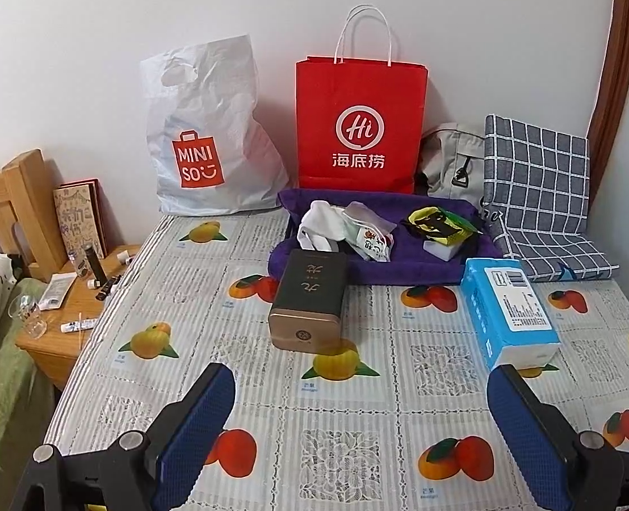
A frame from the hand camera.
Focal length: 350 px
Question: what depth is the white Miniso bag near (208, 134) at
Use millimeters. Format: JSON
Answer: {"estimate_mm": 515}

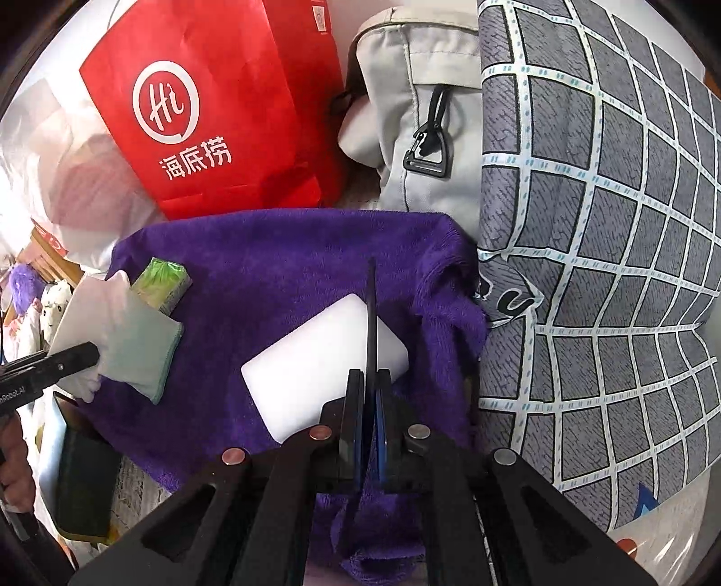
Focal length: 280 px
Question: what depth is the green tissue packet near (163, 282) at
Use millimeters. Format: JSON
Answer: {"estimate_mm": 195}

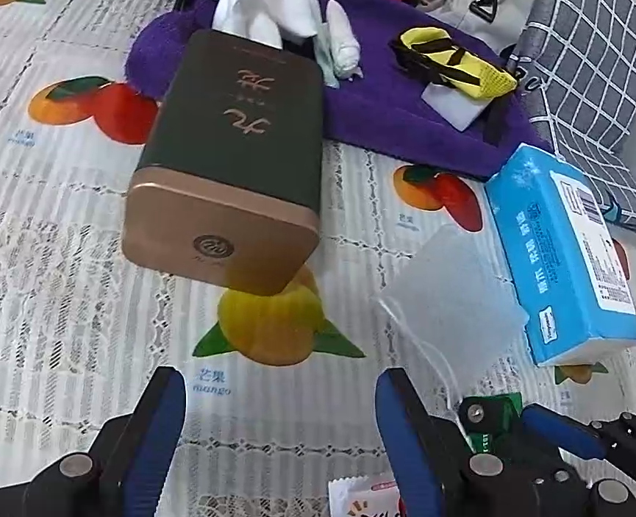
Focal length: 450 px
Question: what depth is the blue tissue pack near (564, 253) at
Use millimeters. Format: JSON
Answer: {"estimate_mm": 268}

